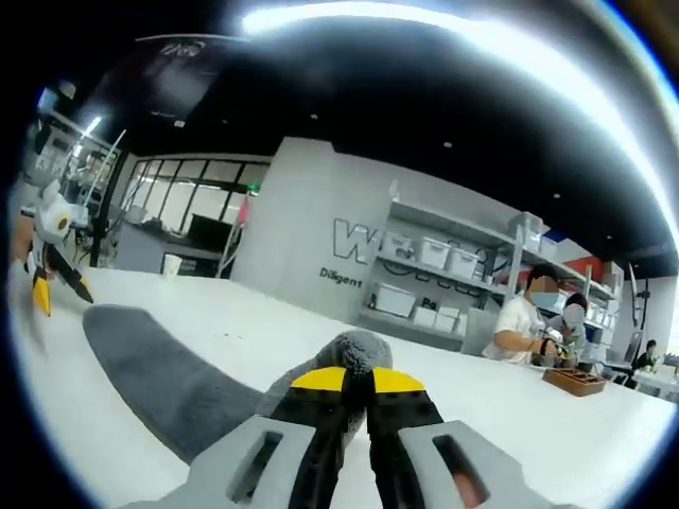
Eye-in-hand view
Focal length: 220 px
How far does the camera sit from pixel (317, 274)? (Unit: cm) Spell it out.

two hundred seventy-five centimetres

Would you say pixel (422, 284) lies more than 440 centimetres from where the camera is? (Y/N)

N

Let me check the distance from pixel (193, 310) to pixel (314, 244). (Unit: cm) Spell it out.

two hundred thirty-two centimetres

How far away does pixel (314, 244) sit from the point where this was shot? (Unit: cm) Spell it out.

two hundred seventy-seven centimetres

